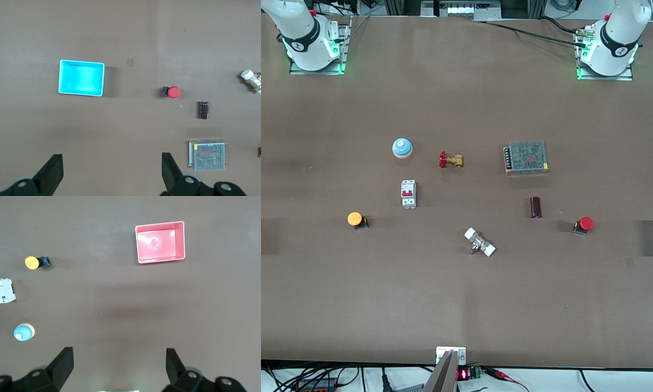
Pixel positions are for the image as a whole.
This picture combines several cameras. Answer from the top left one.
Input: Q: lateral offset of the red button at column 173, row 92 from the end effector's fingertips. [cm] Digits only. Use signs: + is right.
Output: 16.7
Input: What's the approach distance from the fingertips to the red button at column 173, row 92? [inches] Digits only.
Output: 14.7
